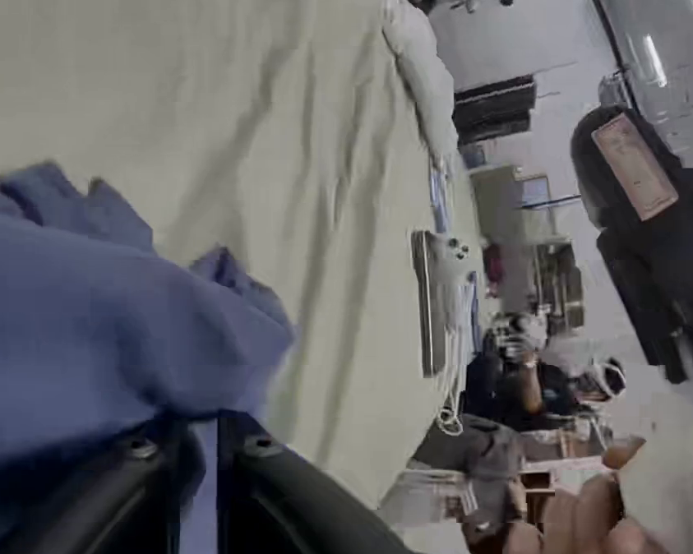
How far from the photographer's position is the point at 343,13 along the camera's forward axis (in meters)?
0.374

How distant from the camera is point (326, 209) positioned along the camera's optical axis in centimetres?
28.3

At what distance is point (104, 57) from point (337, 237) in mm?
192

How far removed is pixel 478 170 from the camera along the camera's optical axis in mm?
3602

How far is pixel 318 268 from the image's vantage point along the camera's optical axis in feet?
0.873

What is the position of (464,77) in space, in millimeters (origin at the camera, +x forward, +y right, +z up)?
(4755, 1381, 2054)

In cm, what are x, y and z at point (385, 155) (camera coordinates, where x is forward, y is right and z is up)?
(43.1, 4.0, 11.0)

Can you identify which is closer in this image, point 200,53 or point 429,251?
point 200,53

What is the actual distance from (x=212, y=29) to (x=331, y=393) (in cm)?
20.6

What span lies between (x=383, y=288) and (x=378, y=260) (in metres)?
0.024

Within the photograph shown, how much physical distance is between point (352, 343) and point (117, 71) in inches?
8.80

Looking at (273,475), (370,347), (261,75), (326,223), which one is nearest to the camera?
(273,475)

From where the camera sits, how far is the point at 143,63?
0.141m

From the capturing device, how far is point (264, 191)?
213 millimetres

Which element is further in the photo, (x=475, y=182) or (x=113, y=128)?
(x=475, y=182)

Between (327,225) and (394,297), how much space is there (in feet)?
0.473

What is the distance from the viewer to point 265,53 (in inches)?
9.04

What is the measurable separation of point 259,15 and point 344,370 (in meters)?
0.215

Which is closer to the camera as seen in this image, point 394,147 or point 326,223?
point 326,223

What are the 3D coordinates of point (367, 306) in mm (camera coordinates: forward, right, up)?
(340, 16, -21)

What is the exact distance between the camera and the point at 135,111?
0.438 ft

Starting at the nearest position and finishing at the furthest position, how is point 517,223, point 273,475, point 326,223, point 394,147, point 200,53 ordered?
point 273,475 → point 200,53 → point 326,223 → point 394,147 → point 517,223

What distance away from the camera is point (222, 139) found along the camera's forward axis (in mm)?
184
